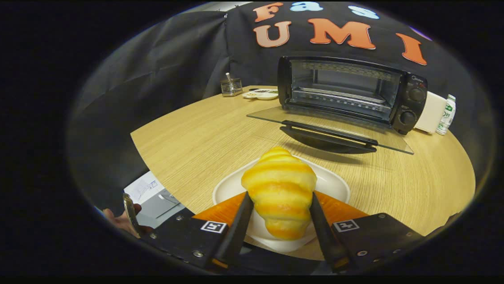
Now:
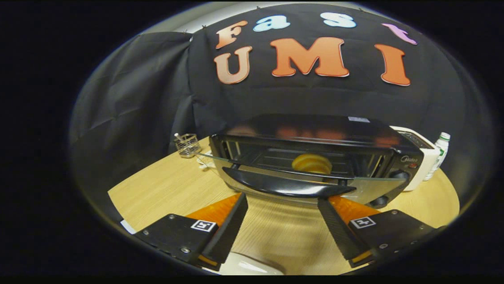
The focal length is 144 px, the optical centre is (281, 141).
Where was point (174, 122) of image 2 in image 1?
[211, 76]
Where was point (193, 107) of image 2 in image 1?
[230, 65]
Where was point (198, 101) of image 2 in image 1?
[235, 61]
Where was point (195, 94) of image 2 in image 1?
[232, 56]
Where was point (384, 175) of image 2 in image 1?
[397, 94]
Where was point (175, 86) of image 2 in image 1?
[214, 49]
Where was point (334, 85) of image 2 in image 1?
[363, 54]
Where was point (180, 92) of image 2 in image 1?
[218, 54]
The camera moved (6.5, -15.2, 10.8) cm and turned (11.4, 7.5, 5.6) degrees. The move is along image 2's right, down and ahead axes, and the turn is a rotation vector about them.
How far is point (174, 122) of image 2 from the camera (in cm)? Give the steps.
In image 1: (211, 76)
Lens distortion: too large to triangulate
Depth ≈ 86.2 cm
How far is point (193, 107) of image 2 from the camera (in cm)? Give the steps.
In image 1: (230, 65)
Lens distortion: too large to triangulate
Depth ≈ 97.6 cm
